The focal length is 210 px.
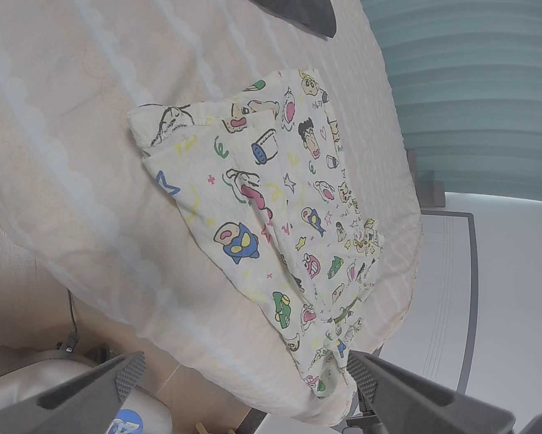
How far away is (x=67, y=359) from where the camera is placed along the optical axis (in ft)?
0.68

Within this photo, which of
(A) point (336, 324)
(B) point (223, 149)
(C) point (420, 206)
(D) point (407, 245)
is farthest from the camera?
(C) point (420, 206)

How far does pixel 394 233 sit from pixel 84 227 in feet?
2.93

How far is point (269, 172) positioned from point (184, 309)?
0.482ft

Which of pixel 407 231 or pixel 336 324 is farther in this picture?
pixel 407 231

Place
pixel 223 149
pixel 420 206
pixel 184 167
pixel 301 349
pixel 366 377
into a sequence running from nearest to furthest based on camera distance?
pixel 366 377
pixel 184 167
pixel 223 149
pixel 301 349
pixel 420 206

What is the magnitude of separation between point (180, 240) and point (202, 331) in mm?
97

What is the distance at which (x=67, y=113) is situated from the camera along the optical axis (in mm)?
100

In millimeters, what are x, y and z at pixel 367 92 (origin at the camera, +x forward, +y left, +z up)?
(619, -308, 396)

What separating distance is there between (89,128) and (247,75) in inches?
7.10

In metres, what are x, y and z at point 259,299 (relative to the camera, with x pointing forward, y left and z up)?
(0.228, 0.012, -0.092)

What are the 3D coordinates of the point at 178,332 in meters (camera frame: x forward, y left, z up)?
(0.173, 0.088, -0.108)

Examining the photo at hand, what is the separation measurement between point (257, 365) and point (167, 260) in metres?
0.20

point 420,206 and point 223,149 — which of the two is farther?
point 420,206

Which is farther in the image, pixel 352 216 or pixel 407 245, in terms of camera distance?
pixel 407 245

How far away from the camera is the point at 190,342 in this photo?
0.18m

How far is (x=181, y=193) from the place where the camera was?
0.469ft

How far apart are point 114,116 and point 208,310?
18.5 cm

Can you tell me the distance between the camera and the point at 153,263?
149mm

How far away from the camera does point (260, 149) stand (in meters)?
0.19

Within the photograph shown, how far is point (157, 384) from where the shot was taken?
1.635 ft

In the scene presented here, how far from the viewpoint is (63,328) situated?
325 millimetres

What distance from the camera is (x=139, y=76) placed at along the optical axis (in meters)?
0.14
